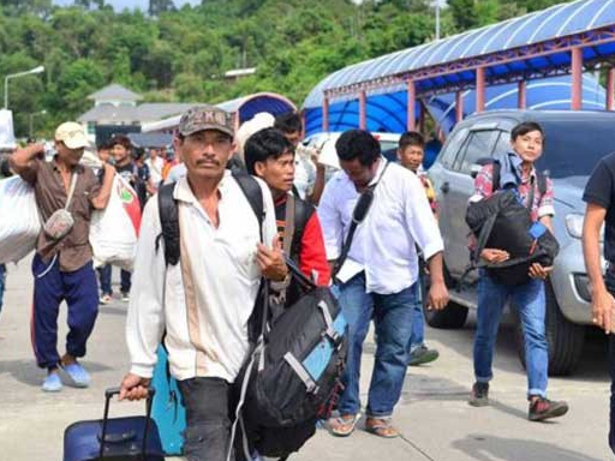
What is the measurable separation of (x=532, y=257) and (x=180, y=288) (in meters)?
3.68

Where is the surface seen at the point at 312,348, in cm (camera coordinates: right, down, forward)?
(2, 40, 457)

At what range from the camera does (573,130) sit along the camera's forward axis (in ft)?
34.4

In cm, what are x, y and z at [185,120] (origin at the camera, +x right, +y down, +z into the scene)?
(-42, -38, 467)

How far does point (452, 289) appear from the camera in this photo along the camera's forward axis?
11.3 m

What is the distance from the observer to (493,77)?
3257cm

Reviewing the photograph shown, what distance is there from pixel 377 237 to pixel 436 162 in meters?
4.61

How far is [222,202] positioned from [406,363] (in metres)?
3.02

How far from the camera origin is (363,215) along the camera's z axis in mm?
7513

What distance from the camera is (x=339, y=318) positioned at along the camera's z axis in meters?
4.76

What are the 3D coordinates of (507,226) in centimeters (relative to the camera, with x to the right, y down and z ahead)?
(119, -2, 799)

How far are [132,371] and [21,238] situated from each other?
14.9 feet

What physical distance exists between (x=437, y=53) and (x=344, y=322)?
2853 centimetres

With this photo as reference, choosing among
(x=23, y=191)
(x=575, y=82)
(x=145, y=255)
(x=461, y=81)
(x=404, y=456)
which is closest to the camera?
(x=145, y=255)

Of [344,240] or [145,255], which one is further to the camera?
[344,240]

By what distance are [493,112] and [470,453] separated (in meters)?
4.76

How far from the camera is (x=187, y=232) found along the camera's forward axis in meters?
4.64

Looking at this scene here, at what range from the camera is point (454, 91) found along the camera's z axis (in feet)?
115

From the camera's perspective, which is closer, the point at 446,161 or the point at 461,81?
the point at 446,161

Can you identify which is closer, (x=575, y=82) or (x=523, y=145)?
(x=523, y=145)

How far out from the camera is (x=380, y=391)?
7552mm

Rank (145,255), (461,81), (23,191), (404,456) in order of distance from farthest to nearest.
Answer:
(461,81)
(23,191)
(404,456)
(145,255)

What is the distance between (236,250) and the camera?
4.65m
